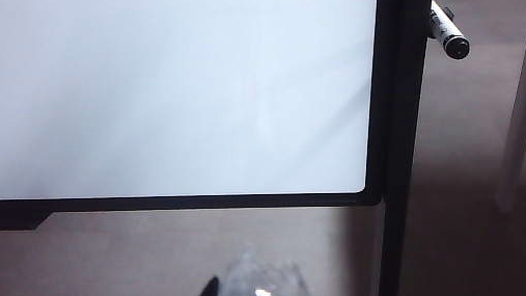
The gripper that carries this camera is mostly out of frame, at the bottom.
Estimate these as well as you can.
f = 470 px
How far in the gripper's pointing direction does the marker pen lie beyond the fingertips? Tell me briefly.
Around 26.9 centimetres forward.

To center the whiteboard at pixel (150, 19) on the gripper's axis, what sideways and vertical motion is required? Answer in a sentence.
Move the gripper 9.2 centimetres left and 5.9 centimetres down.

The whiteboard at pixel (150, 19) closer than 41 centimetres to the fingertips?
Yes

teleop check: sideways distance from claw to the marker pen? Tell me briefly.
Approximately 13.7 centimetres right.

